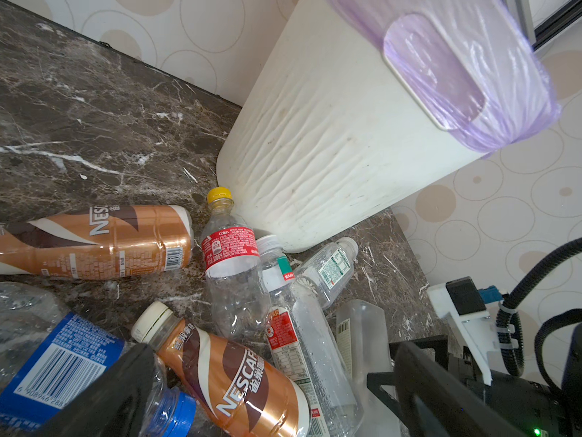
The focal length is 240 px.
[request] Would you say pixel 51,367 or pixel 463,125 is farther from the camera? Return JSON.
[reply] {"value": "pixel 463,125"}
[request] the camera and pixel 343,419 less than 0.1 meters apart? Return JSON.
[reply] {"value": false}
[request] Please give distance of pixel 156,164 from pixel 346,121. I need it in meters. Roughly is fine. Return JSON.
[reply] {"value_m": 0.24}
